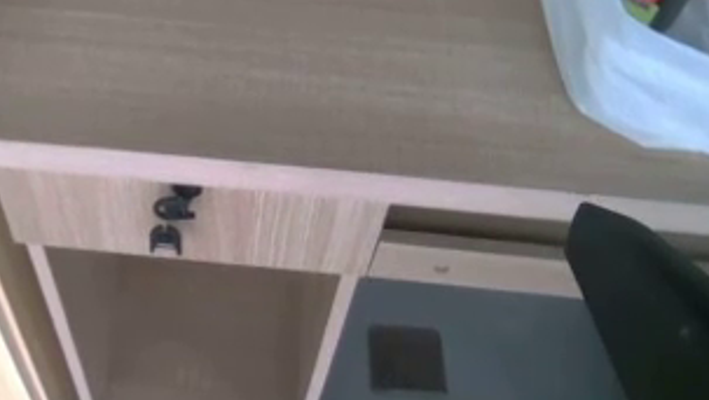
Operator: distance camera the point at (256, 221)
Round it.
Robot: 57 cm, roughly.
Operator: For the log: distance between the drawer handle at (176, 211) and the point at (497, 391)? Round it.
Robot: About 82 cm apart.
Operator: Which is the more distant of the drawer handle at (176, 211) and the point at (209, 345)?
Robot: The point at (209, 345) lies farther out.
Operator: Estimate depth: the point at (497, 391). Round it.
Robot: Roughly 122 cm.
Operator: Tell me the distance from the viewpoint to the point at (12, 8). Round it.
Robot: 55 cm.
